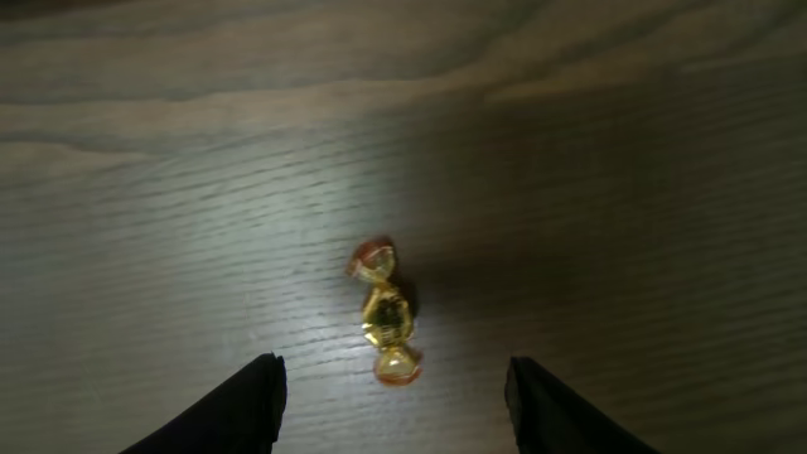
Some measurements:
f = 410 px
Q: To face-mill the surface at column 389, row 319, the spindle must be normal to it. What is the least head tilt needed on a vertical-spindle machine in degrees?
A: 15
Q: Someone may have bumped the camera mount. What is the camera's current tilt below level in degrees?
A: 85
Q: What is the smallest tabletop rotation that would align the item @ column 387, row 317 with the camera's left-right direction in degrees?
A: 76
